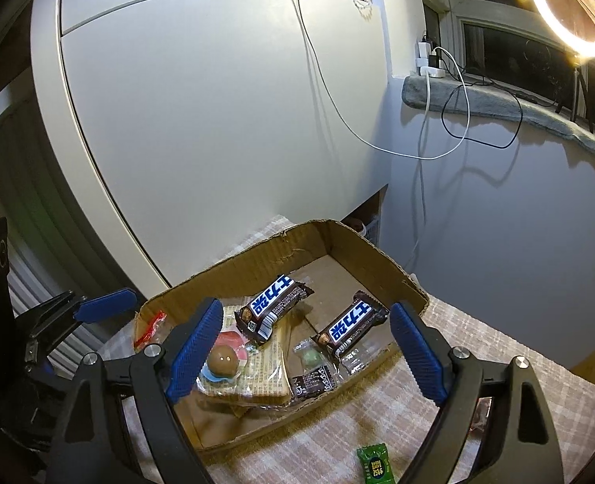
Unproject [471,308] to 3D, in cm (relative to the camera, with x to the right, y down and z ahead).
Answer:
(58.8, 23.1, 64.3)

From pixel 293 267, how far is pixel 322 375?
0.142m

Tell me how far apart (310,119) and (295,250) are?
0.804 feet

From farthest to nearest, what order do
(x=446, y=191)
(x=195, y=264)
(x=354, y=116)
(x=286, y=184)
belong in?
1. (x=446, y=191)
2. (x=354, y=116)
3. (x=286, y=184)
4. (x=195, y=264)

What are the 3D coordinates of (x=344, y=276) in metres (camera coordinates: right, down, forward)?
(0.058, 0.042, 0.289)

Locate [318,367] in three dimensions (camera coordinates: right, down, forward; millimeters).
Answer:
(19, 119, 207)

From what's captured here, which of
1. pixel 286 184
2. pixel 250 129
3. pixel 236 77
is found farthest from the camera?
pixel 286 184

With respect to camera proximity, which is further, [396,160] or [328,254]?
[396,160]

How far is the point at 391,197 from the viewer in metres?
0.707

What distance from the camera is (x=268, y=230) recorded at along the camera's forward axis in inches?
14.97

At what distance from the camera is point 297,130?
14.97 inches

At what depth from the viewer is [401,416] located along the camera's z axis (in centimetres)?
16.0

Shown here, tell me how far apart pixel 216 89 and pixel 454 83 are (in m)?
0.494

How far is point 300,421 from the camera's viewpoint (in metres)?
0.174

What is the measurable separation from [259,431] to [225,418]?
2.78 inches

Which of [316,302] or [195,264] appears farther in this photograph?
[195,264]

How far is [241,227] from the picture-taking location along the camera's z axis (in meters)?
0.392

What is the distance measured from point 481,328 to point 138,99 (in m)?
0.470

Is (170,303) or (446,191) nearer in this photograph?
(170,303)

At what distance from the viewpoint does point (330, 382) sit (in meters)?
0.192

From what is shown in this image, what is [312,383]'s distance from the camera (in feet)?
0.627

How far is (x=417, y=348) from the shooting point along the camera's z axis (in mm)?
79

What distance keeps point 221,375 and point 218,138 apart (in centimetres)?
28.2
